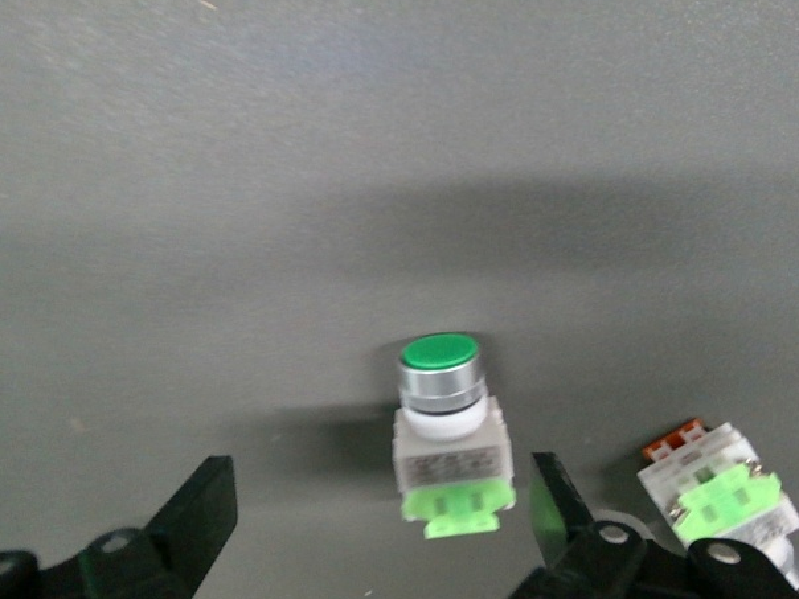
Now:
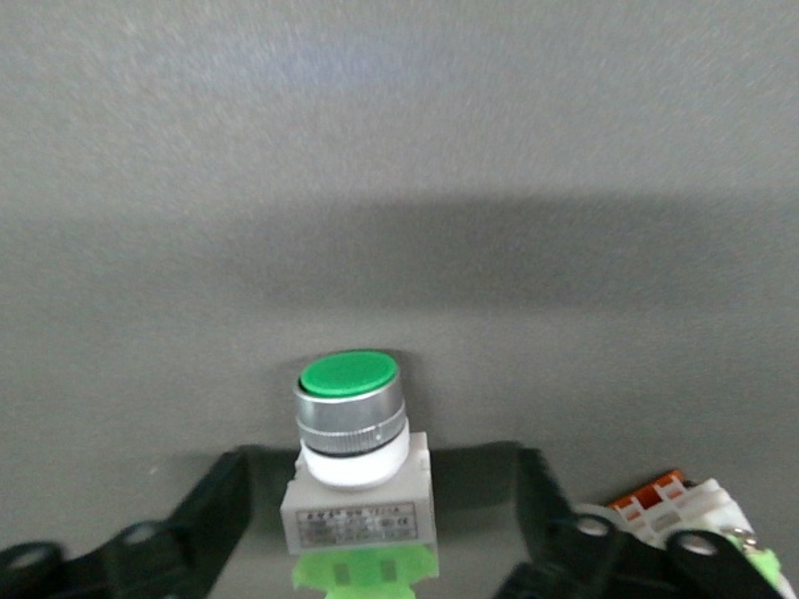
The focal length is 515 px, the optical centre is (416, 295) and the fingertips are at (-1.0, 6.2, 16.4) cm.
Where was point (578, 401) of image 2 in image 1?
[616, 366]
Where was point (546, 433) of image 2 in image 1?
[592, 391]
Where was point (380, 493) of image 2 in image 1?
[469, 442]
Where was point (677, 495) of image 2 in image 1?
[699, 437]
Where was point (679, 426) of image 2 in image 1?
[698, 382]
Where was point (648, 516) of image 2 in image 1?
[676, 455]
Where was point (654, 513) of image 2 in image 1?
[680, 453]
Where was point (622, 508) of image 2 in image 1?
[654, 451]
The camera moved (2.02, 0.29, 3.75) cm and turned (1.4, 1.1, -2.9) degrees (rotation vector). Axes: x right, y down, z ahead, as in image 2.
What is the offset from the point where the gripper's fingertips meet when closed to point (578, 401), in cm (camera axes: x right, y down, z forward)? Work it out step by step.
Match in image 1: (616, 366)
Lens distortion: small
Without the rotation = (616, 366) rotated by (-1.4, -1.1, 2.9) degrees = (601, 388)
Shift in x = 601 - 578 = 23 px
Pixels from centre = 601 - 416 = 185 px
Depth = (focal length * move right - pixels from centre * move ahead) / shift = (515 * 2.02 - 185 * 3.75) / 23 = (1040.3 - 693.75) / 23 = 346.55 / 23 = 15.1 cm
Right of the camera = (x - centre x) * depth / focal length = (578 - 416) * 15.1 / 515 = 4.7 cm
Down from the camera = (y - centre y) * depth / focal length = (401 - 295) * 15.1 / 515 = 3.1 cm
Offset = (right, down, depth) - fingertips = (4.7, 3.1, 15.1) - (-1.0, 6.2, 16.4) = (5.7, -3.1, -1.3) cm
Would closing now pinch that exact spot? no
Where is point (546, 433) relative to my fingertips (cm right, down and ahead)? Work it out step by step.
Match in image 1: (592, 391)
Lens distortion: small
Without the rotation = (592, 391) rotated by (-1.4, -1.1, 2.9) degrees = (577, 412)
Shift in x = 577 - 546 = 31 px
Pixels from centre = 577 - 416 = 161 px
Depth = (focal length * move right - pixels from centre * move ahead) / shift = (515 * 2.02 - 161 * 3.75) / 31 = (1040.3 - 603.75) / 31 = 436.55 / 31 = 14.1 cm
Right of the camera = (x - centre x) * depth / focal length = (546 - 416) * 14.1 / 515 = 3.6 cm
Down from the camera = (y - centre y) * depth / focal length = (433 - 295) * 14.1 / 515 = 3.8 cm
Offset = (right, down, depth) - fingertips = (3.6, 3.8, 14.1) - (-1.0, 6.2, 16.4) = (4.6, -2.4, -2.3) cm
Would closing now pinch that exact spot? no
